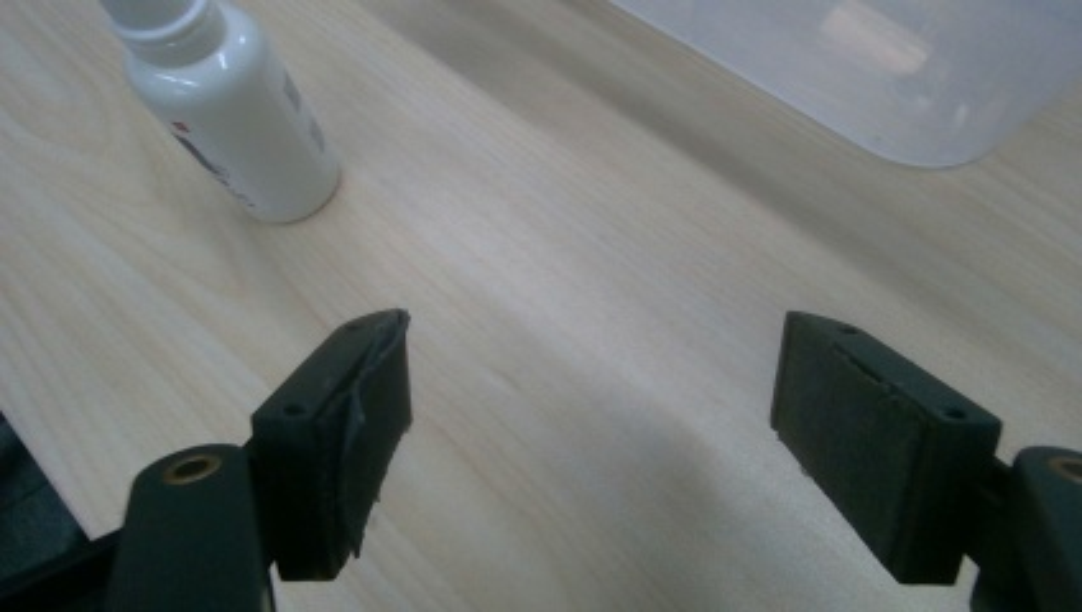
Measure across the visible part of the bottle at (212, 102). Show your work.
Physical size: about 2.9 cm
Edges: (175, 137), (270, 48)
Apparent size = sqrt((270 - 175)^2 + (137 - 48)^2) = 130 px
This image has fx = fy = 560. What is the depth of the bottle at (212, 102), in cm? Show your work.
Distance = focal length * physical size / apparent size = 560 * 2.9 / 130 = 12.5 cm
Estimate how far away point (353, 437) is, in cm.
7.1
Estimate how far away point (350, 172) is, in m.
0.167
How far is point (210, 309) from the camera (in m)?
0.152
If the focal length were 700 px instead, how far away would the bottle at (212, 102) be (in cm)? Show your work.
Distance = focal length * physical size / apparent size = 700 * 2.9 / 130 = 15.6 cm
